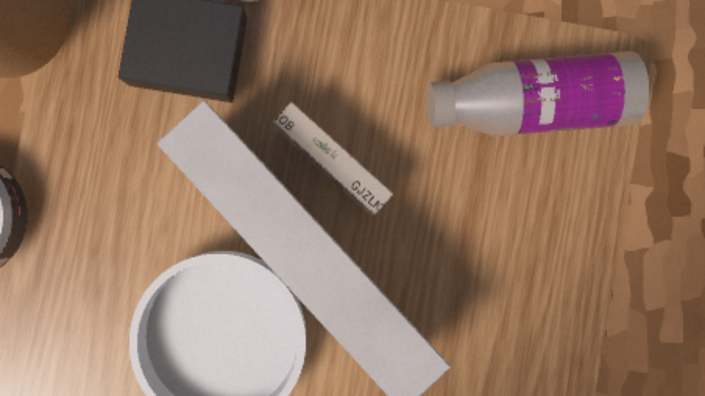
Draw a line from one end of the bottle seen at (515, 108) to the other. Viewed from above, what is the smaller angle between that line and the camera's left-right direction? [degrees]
5 degrees
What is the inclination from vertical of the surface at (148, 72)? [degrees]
89 degrees
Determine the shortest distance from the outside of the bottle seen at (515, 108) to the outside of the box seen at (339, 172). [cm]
5.2 cm
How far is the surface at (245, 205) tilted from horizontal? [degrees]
0 degrees
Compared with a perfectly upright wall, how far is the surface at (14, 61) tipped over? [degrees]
3 degrees
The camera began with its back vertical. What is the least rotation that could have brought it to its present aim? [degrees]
86 degrees
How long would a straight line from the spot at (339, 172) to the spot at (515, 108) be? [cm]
11.7 cm
